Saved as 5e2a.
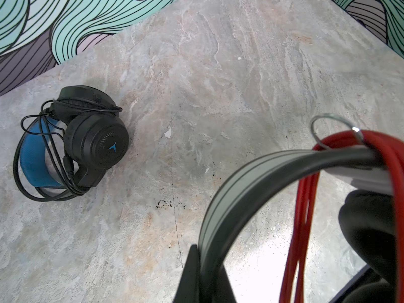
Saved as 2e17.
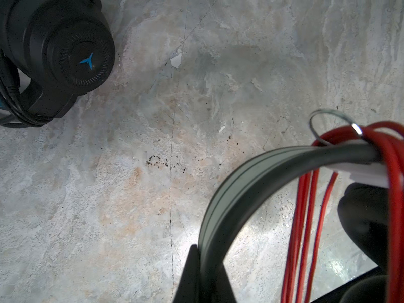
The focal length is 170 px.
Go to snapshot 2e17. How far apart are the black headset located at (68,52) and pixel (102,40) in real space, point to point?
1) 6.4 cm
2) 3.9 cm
2
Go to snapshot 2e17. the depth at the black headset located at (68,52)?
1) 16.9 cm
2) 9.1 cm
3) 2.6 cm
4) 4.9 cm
1
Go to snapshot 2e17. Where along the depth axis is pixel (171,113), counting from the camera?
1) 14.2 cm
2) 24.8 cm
2
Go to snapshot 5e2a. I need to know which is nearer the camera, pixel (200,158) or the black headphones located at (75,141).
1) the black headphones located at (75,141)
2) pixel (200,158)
1
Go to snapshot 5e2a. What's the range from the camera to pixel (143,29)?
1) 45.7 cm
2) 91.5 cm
1
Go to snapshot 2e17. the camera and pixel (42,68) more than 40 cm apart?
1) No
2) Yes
1
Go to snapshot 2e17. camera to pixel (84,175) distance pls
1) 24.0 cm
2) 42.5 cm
1
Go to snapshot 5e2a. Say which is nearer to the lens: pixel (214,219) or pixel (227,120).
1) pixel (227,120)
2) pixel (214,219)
2
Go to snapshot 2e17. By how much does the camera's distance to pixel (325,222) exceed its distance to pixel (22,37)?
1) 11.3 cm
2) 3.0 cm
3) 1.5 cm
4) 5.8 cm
1
